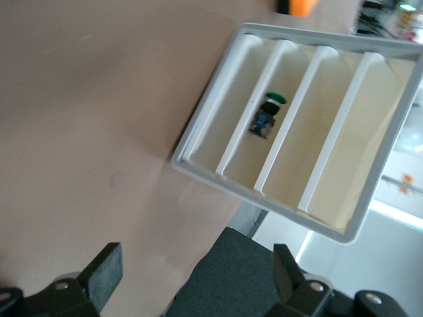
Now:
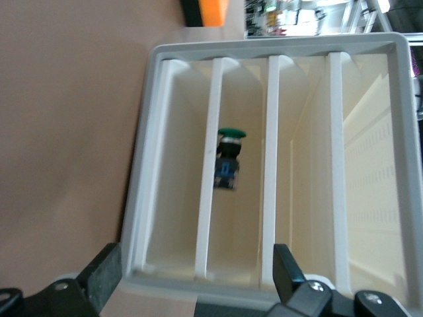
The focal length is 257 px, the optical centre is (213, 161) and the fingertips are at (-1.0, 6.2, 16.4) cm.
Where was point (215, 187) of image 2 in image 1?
[251, 131]
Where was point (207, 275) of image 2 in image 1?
[223, 176]
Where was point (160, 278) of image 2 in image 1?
[195, 168]
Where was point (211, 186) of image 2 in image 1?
[244, 124]
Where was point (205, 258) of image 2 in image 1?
[224, 166]
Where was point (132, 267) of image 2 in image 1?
[181, 157]
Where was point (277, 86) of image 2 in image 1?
[314, 68]
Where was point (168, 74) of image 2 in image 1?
[244, 44]
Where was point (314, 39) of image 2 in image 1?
[356, 38]
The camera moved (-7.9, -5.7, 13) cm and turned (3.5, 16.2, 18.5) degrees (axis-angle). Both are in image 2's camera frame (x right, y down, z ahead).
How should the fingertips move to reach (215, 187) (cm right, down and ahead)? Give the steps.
Same point in image 1: (251, 131)
Lens distortion: small
Without the rotation = (251, 131) rotated by (-3.5, -16.2, -18.5) degrees = (170, 148)
Parallax in x = 170 - 215 = -45 px
Pixels from centre = 170 - 213 = -43 px
Depth = (focal length * move right - pixels from centre * move ahead) / parallax = (257 * (-7.9) - (-43) * 13) / (-45) = (-2030.3 - (-559)) / (-45) = -1471.3 / (-45) = 32.7 cm
Right of the camera = (x - centre x) * depth / focal length = (215 - 213) * 32.7 / 257 = 0.3 cm
Down from the camera = (y - centre y) * depth / focal length = (187 - 161) * 32.7 / 257 = 3.3 cm
From the fingertips = (right, down, depth) - fingertips = (0.3, 3.3, 32.7) - (-1.0, 6.2, 16.4) = (1.3, -2.9, 16.3) cm
Is that point where the fingertips would close? no
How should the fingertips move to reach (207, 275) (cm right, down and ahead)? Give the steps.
Same point in image 1: (223, 176)
Lens distortion: small
Without the rotation = (223, 176) rotated by (-3.5, -16.2, -18.5) degrees = (157, 200)
Parallax in y = 200 - 275 = -75 px
Pixels from centre = 200 - 161 = 39 px
Depth = (focal length * move down - pixels from centre * move ahead) / parallax = (257 * (-5.7) - 39 * 13) / (-75) = (-1464.9 - 507) / (-75) = -1971.9 / (-75) = 26.3 cm
Right of the camera = (x - centre x) * depth / focal length = (207 - 213) * 26.3 / 257 = -0.6 cm
Down from the camera = (y - centre y) * depth / focal length = (275 - 161) * 26.3 / 257 = 11.7 cm
From the fingertips = (right, down, depth) - fingertips = (-0.6, 11.7, 26.3) - (-1.0, 6.2, 16.4) = (0.4, 5.5, 9.9) cm
Is that point where the fingertips would close? no
